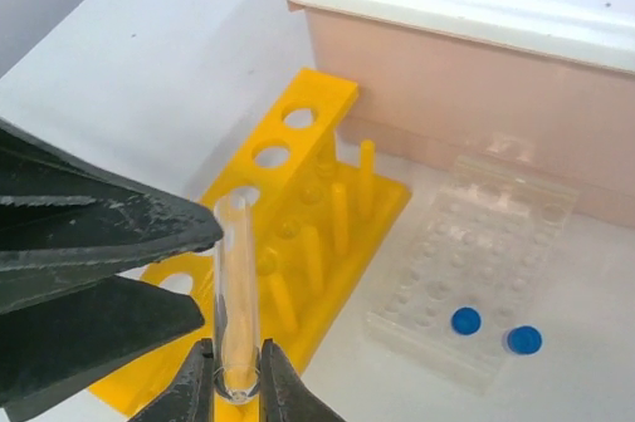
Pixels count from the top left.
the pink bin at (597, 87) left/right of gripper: right
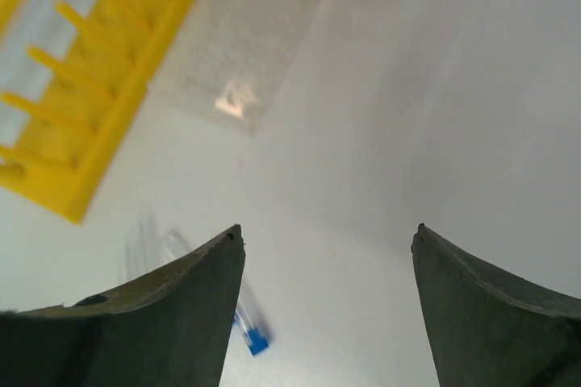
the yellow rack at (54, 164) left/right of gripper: left
